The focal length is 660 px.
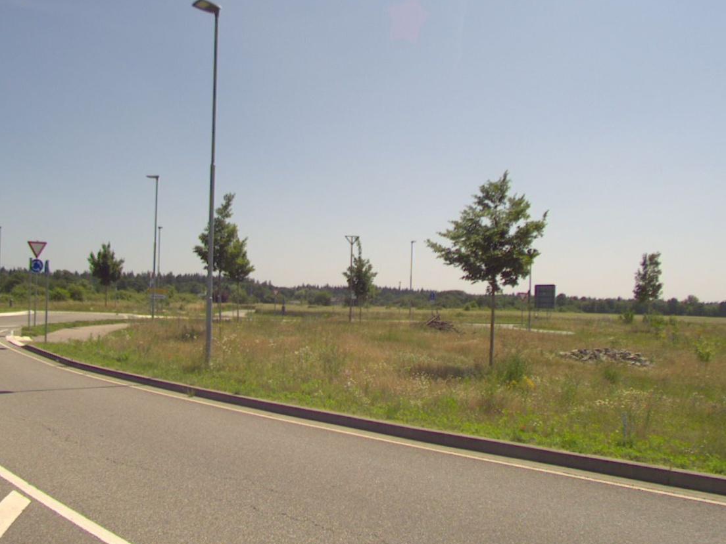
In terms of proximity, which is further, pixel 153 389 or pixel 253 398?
pixel 153 389

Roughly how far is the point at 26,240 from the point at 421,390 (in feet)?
75.0

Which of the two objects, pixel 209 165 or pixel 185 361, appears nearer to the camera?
pixel 209 165

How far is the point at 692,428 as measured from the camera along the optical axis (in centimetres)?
927

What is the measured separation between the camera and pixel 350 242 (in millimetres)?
36143

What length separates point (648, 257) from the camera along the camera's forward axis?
176 ft

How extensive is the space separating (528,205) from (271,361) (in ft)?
22.4

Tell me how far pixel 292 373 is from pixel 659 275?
154 feet

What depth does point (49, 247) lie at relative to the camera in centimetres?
2812

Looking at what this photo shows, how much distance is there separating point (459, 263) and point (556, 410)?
220 inches

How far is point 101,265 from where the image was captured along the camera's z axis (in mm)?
64514

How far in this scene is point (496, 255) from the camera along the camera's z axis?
14577 mm

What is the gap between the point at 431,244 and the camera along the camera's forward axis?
1577 cm

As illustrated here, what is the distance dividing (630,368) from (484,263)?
580cm

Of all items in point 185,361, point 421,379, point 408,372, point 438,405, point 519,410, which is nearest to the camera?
point 519,410

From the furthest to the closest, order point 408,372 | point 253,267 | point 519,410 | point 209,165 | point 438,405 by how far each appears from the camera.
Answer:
point 253,267 → point 209,165 → point 408,372 → point 438,405 → point 519,410

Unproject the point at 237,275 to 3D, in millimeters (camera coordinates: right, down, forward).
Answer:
(-7197, 197, 36981)

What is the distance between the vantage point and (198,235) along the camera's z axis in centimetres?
2431

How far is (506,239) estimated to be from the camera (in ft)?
52.1

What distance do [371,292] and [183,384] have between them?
3064 centimetres

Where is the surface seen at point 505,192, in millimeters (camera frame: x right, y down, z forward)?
(3224, -1760, 15681)

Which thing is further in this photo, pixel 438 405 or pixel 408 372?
pixel 408 372

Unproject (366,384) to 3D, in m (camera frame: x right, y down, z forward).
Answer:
(0.05, 1.96, 11.82)
